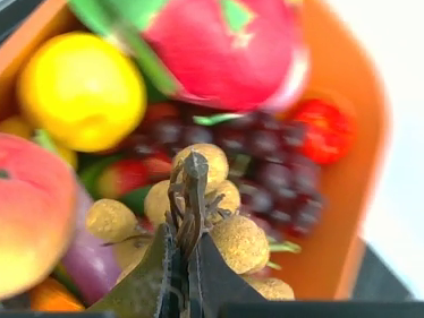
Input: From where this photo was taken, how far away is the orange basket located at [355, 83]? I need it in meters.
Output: 0.41
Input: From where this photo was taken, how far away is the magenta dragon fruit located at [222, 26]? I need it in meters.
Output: 0.24
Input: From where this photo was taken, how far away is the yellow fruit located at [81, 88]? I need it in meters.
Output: 0.25
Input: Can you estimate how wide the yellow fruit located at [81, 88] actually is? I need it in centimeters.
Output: 7
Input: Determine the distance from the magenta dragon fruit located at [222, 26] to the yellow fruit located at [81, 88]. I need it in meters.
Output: 0.09
